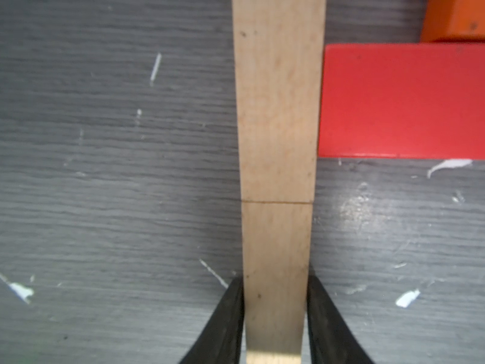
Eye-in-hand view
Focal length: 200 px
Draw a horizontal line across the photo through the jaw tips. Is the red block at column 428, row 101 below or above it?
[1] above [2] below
1
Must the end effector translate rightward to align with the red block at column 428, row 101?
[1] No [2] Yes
2
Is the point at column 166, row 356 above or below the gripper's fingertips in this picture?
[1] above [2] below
2
